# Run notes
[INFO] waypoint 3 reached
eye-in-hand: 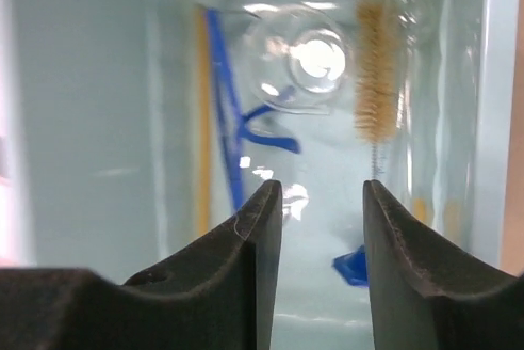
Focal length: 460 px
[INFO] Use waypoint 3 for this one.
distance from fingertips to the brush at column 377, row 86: 13.7 cm
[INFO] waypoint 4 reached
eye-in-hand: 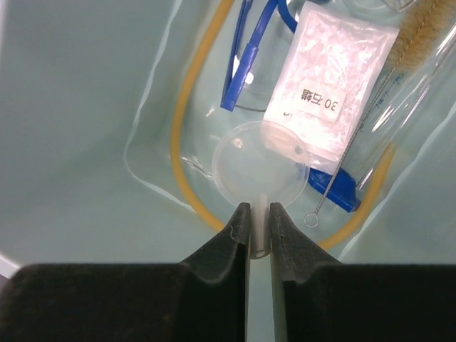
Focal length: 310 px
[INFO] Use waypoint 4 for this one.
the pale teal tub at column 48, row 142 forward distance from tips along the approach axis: 2.8 cm
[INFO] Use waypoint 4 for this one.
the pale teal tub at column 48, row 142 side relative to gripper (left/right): Left
